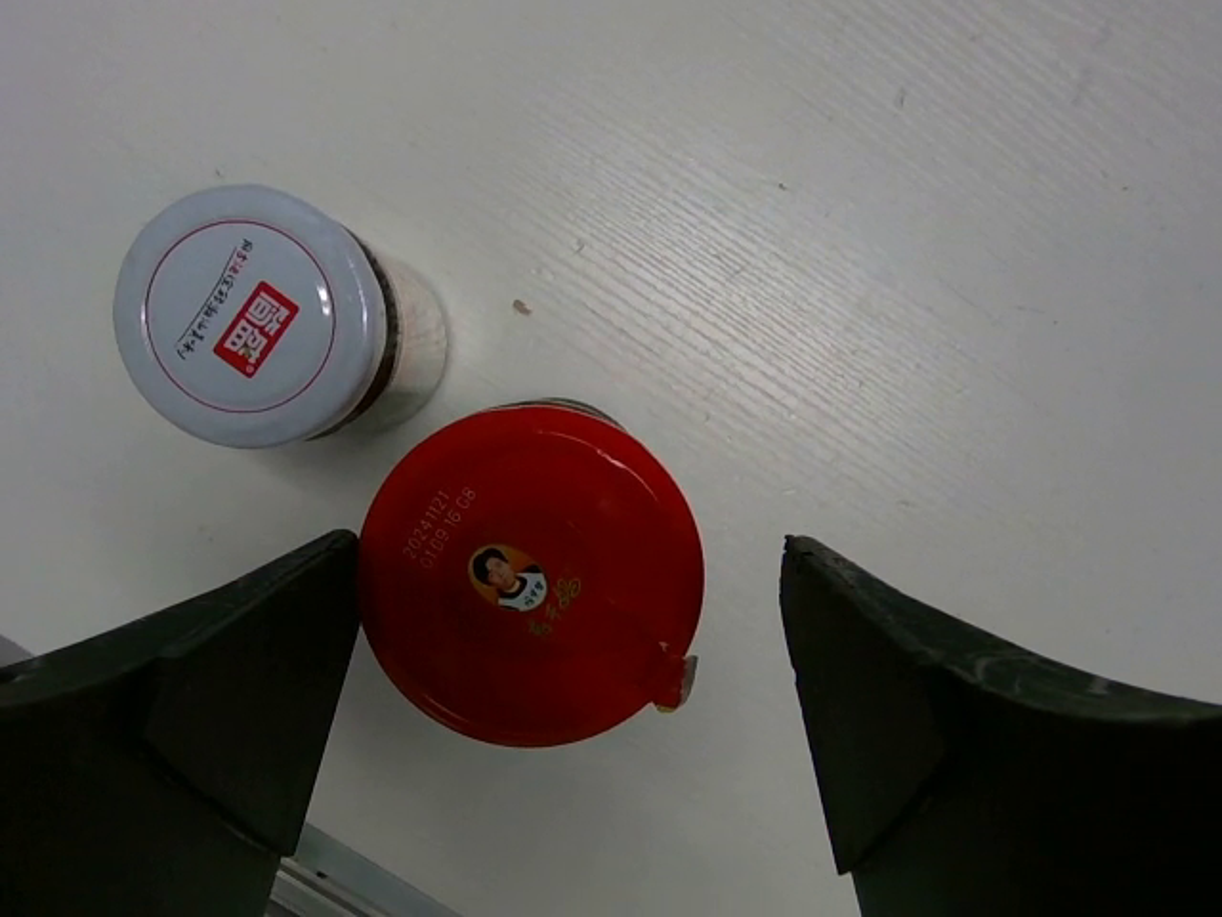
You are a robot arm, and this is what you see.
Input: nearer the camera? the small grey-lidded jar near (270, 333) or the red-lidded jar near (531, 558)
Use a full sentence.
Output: From the camera's viewpoint, the closer of the small grey-lidded jar near (270, 333) and the red-lidded jar near (531, 558) is the red-lidded jar.
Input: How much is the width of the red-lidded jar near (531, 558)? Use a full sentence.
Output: A gripper closing on the red-lidded jar near (531, 558) needs an opening of about 63 mm.
